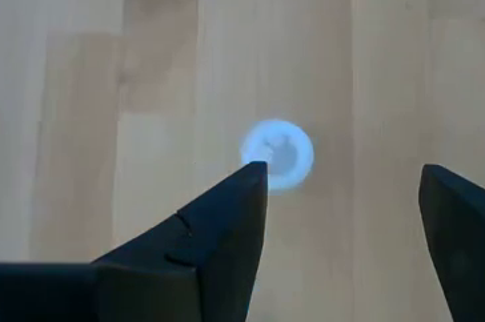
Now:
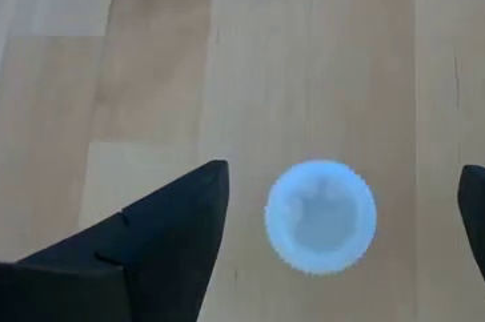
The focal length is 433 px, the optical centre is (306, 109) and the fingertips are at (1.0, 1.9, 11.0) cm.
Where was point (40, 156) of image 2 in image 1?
[82, 128]
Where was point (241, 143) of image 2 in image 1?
[228, 110]
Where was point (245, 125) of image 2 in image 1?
[229, 97]
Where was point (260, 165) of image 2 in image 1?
[239, 125]
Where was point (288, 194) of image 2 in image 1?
[255, 142]
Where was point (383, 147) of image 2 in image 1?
[324, 108]
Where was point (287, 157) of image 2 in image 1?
[257, 118]
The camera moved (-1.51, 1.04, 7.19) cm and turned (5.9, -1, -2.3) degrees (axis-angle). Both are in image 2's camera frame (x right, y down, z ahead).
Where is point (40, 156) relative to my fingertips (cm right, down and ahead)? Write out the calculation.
In image 1: (82, 128)
Lens distortion: small
Corrected for the turn = (82, 128) rotated by (-5.9, 1, 2.3) degrees = (88, 164)
Disparity in x = 88 - 40 = 48 px
Pixels from centre = 88 - 306 = -218 px
Depth = (focal length * move right - pixels from centre * move ahead) / disparity = (433 * (-1.51) - (-218) * 7.19) / 48 = (-653.83 - (-1567.42)) / 48 = 913.59 / 48 = 19.0 cm
Right of the camera: about -11.8 cm
Down from the camera: about 2.1 cm
From the fingertips = (right, down, depth) - fingertips = (-11.8, 2.1, 19.0) - (1.0, 1.9, 11.0) = (-12.8, 0.2, 8.0) cm
Between the fingers? no
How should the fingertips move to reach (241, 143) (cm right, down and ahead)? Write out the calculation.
In image 1: (228, 110)
Lens distortion: small
Corrected for the turn = (228, 110) rotated by (-5.9, 1, 2.3) degrees = (235, 152)
Disparity in y = 152 - 143 = 9 px, too small to triangulate
Depth by eye: about 18.6 cm
Right of the camera = (x - centre x) * depth / focal length = (241 - 306) * 18.6 / 433 = -2.8 cm
Down from the camera = (y - centre y) * depth / focal length = (143 - 109) * 18.6 / 433 = 1.5 cm
From the fingertips = (right, down, depth) - fingertips = (-2.8, 1.5, 18.6) - (1.0, 1.9, 11.0) = (-3.8, -0.4, 7.6) cm
Between the fingers? no
